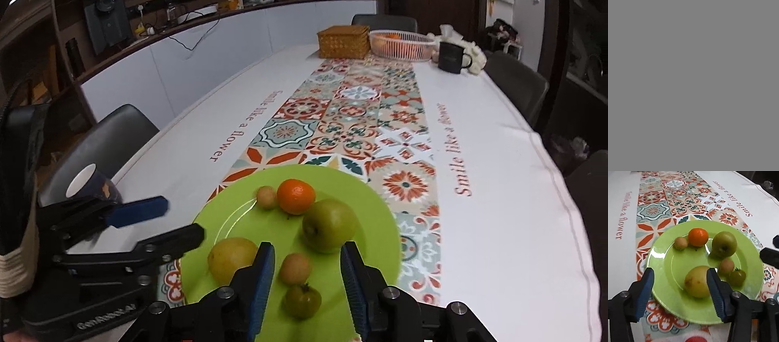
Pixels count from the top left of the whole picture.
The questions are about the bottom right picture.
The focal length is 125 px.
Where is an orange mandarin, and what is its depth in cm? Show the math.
Location: (698, 237)
Edge pixels: (687, 237), (708, 237)
Apparent span = 708 - 687 = 21 px
True span ~ 4.0 cm
Depth = focal length * true span / apparent span = 125 * 4.0 / 21 = 23.8 cm
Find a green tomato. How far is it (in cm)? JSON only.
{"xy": [737, 277], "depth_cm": 18.2}
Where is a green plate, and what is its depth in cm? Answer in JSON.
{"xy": [661, 263], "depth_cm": 22.1}
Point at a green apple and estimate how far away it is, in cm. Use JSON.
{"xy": [724, 244], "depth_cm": 21.1}
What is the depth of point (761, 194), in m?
0.458
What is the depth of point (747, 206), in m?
0.377
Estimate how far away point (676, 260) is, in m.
0.235
